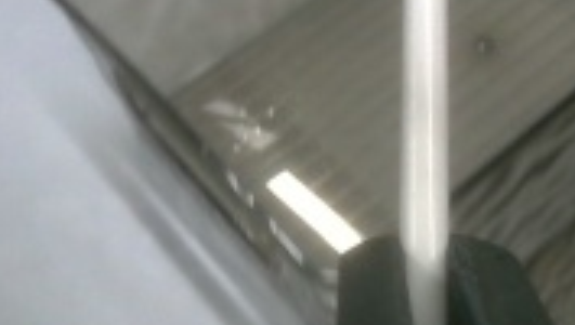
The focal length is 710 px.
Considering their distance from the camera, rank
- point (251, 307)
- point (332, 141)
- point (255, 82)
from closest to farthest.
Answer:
point (251, 307), point (332, 141), point (255, 82)

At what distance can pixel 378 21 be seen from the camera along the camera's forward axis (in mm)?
309

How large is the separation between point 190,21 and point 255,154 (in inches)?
2.32

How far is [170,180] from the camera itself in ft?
0.925

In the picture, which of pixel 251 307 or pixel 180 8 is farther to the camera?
pixel 180 8

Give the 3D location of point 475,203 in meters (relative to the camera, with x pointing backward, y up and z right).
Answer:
(-0.173, -0.010, 0.047)

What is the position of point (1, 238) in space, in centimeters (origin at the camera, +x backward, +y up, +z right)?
(-28.1, -3.0, -10.9)

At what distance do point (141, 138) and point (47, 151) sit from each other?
4.0 cm

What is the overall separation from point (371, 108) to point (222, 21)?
72 millimetres

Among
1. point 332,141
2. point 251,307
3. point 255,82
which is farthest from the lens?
point 255,82

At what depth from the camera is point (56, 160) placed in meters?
0.298

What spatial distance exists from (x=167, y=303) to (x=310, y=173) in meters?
0.071

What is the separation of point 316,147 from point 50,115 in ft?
0.386

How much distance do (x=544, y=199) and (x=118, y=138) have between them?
0.173 meters

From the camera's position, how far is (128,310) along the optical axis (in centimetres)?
25.3

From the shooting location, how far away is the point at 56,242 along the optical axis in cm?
27.5

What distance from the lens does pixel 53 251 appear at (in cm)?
27.3

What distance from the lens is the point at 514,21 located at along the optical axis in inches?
11.60

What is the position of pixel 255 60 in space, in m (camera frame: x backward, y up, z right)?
(-0.308, 0.042, -0.013)

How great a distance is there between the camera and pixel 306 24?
12.38 inches

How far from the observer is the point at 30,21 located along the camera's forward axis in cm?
34.9
